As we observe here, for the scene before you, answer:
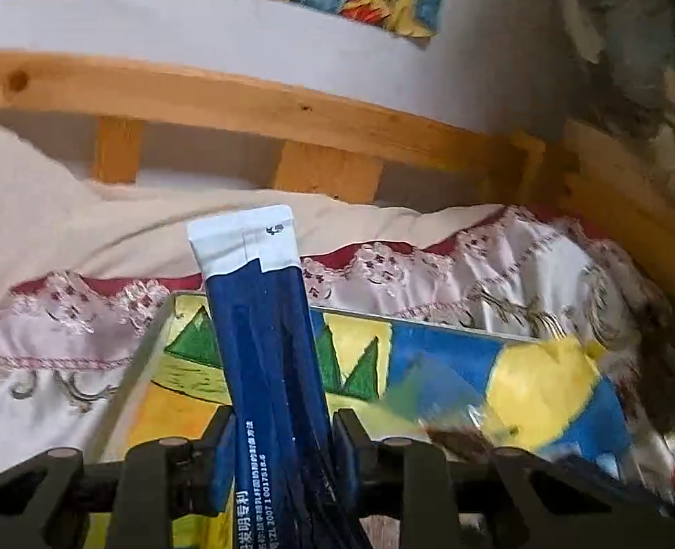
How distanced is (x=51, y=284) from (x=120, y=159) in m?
0.170

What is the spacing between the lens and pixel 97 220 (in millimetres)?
400

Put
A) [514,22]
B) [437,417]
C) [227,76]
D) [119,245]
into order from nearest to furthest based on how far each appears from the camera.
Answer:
[437,417]
[119,245]
[227,76]
[514,22]

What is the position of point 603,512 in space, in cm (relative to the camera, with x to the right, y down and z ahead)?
(4.2, 3.6, 6.5)

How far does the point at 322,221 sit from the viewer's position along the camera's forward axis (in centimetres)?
48.8

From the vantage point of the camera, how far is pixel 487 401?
380 mm

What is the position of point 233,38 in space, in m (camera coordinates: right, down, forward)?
(-0.106, -0.253, 0.496)

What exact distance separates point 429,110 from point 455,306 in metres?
0.277

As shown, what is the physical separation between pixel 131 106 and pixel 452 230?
0.351 meters

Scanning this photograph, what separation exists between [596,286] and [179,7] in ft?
1.639

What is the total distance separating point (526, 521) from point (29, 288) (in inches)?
14.42

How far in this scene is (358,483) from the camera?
3.80 inches

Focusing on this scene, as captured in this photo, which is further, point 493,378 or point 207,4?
point 207,4

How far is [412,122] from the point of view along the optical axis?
0.550 meters

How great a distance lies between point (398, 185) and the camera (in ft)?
1.913

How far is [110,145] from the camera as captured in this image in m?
0.445

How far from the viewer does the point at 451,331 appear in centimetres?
40.1

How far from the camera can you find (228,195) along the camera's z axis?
1.561ft

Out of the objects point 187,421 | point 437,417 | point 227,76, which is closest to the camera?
point 187,421

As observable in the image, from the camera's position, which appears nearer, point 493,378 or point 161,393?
point 161,393

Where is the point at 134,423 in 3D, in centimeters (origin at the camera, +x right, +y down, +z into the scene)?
(-13.0, 9.6, 30.1)

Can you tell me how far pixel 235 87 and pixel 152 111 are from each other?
0.083 metres

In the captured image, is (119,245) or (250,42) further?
(250,42)
